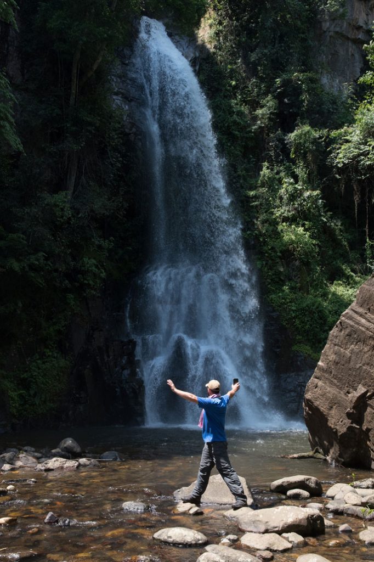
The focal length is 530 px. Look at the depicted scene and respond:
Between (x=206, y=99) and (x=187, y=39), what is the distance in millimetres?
4339

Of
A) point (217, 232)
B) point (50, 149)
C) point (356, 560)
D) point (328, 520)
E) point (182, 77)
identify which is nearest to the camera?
point (356, 560)

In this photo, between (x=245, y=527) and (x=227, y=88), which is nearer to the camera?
(x=245, y=527)

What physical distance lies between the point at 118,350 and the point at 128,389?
49.1 inches

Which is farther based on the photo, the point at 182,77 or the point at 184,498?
the point at 182,77

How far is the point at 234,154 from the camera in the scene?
22.1 meters

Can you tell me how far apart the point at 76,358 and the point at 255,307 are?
6184 mm

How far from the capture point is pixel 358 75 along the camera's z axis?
2456 centimetres

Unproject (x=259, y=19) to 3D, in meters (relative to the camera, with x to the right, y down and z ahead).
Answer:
(3.27, -11.83, 24.00)

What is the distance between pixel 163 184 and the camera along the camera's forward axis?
20922mm

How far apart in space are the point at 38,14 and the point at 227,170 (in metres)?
8.93

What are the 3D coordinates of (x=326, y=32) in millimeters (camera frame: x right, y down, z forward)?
(6479, -11566, 24703)

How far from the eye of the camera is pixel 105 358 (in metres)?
15.4

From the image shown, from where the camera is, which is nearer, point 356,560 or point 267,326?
point 356,560

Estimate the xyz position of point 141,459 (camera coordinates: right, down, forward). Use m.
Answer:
(-0.81, 3.18, 9.44)

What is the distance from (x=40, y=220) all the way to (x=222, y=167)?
32.5 ft

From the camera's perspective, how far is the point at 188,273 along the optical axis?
58.5 feet

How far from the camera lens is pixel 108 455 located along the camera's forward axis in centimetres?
955

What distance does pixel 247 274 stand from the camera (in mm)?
18625

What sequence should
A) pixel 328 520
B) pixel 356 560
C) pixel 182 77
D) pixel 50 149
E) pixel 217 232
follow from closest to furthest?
pixel 356 560 < pixel 328 520 < pixel 50 149 < pixel 217 232 < pixel 182 77

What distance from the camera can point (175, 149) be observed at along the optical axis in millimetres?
21406

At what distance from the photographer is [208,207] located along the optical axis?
20438 mm

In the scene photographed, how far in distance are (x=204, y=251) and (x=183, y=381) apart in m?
5.84
